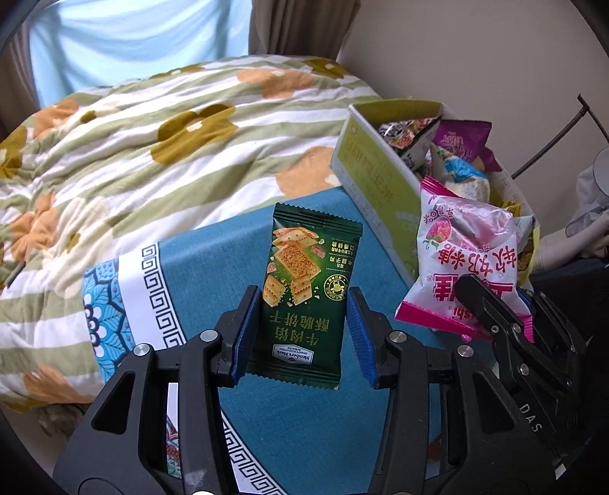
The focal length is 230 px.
Q1. What depth would a depth sensor at the camera report for the spot at x=182, y=304? Answer in metres. Roughly is fine. Answer in JSON.
A1. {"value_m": 0.24}

Q2. How far from the camera would you say the spot at x=247, y=69 is? Answer in metres. Roughly is fine. Answer in JSON.
A2. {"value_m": 0.79}

Q3. Could you estimate how far the spot at x=432, y=362 is from the camera? Answer in metres. Roughly is fine. Answer in JSON.
A3. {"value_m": 0.07}

Q4. Straight-line distance, the spot at x=247, y=69 to the spot at x=144, y=162? Answer in metres. Roughly is fine. Answer in JSON.
A4. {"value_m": 0.60}

Q5. How far into the scene is the spot at x=144, y=162, counting from the camera? Answer in metres. Roughly is fine. Answer in JSON.
A5. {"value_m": 0.53}

Q6. Looking at this photo, what's the depth of the spot at x=195, y=324? Answer in metres. Roughly is fine. Answer in JSON.
A6. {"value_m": 0.23}

Q7. Please tell me the depth of the spot at x=470, y=75 as seen from the camera. Answer in metres. Roughly is fine. Answer in JSON.
A7. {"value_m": 0.58}

